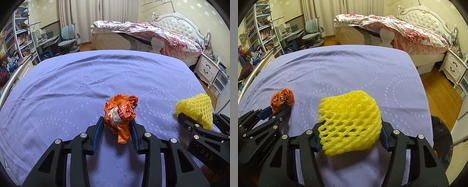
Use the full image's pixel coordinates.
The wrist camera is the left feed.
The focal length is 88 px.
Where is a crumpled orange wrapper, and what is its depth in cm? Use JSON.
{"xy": [120, 112], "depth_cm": 9.1}
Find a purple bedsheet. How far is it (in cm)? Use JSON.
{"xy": [86, 80], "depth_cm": 19.6}
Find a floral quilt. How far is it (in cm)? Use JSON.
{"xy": [158, 33], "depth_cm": 37.3}
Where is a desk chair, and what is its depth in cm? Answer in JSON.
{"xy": [70, 37], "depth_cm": 163.2}
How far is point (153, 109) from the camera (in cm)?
14.3
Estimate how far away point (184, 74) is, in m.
0.22
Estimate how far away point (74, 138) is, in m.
0.07
